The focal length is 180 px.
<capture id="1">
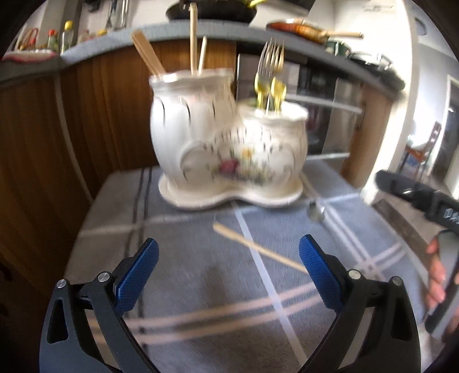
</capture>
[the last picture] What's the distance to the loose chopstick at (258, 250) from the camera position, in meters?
0.169
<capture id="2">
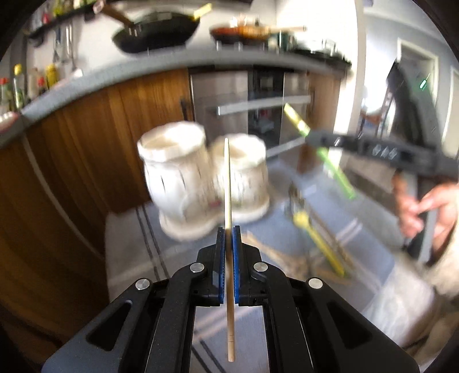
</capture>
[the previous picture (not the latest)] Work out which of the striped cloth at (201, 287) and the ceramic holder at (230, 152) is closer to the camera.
striped cloth
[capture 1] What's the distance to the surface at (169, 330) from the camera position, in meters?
0.099
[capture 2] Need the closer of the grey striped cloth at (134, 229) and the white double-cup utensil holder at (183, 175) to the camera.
white double-cup utensil holder
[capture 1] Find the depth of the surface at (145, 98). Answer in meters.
0.346
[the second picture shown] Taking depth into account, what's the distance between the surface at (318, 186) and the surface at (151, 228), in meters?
0.347
